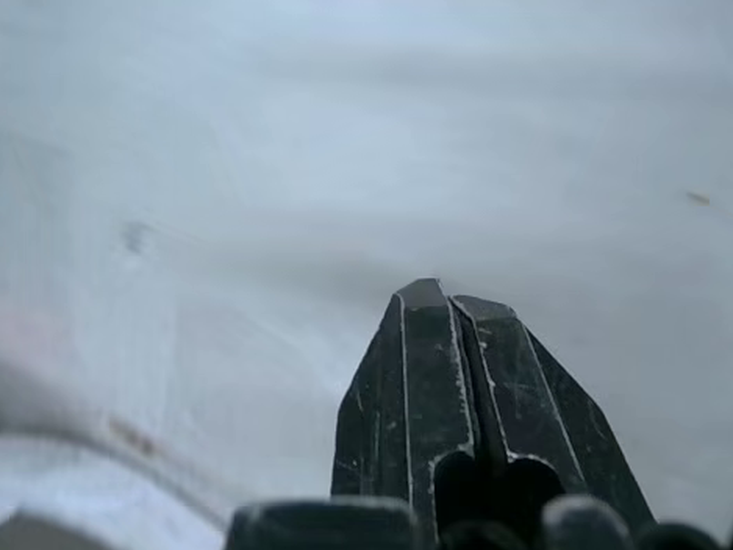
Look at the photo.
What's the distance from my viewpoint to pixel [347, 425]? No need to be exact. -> 0.08 m.
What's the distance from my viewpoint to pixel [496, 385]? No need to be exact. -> 0.07 m.
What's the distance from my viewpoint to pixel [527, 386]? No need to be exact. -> 0.07 m.
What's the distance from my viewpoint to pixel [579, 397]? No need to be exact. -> 0.07 m.
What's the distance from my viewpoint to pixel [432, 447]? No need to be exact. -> 0.06 m.
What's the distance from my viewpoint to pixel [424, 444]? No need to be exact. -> 0.06 m.
